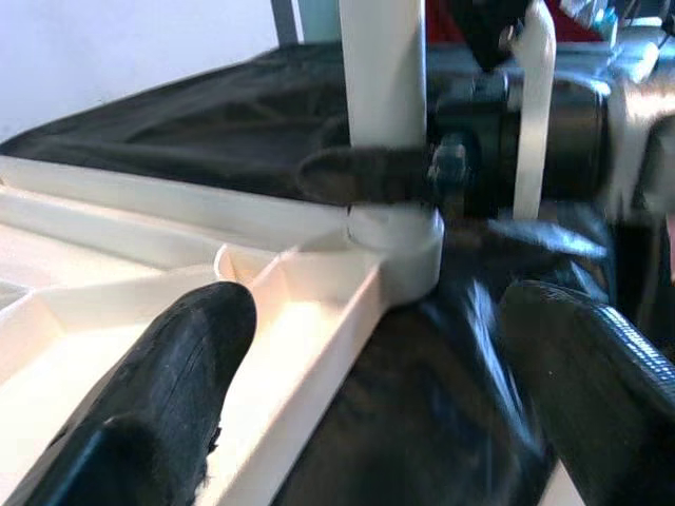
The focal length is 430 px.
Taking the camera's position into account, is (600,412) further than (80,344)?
No

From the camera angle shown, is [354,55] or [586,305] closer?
[586,305]

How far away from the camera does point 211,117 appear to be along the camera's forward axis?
0.492 meters

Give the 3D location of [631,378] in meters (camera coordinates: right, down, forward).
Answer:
(0.042, 0.019, 0.063)

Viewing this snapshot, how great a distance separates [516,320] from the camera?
0.097 metres

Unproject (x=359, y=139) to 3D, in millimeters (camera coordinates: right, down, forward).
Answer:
(9, -54, 211)

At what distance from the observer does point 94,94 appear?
71.2 centimetres

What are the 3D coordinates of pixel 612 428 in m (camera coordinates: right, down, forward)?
(0.042, 0.028, 0.066)

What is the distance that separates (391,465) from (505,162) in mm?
138

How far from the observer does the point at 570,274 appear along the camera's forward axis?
0.795 ft

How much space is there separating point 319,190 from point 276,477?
0.425 feet

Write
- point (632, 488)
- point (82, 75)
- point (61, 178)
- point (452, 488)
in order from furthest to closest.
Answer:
point (82, 75)
point (61, 178)
point (452, 488)
point (632, 488)

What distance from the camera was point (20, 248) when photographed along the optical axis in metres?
0.349

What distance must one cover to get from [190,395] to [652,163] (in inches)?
7.60

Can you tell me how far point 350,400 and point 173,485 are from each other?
13.7 centimetres

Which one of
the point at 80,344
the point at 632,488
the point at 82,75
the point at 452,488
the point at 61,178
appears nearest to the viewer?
the point at 632,488

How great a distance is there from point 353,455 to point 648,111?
0.182 meters

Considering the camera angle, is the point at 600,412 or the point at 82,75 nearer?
the point at 600,412

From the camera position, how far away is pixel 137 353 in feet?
0.222

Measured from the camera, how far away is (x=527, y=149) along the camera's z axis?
0.181 meters

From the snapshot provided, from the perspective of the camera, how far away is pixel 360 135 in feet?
0.687

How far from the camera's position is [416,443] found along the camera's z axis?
17.5 cm
